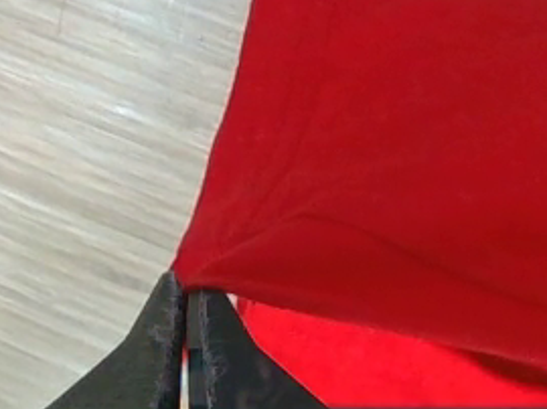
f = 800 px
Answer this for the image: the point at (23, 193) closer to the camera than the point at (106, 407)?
No.
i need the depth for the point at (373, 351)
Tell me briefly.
The estimated depth of the point at (373, 351) from the camera is 26.2 centimetres.
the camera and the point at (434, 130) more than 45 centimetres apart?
No.
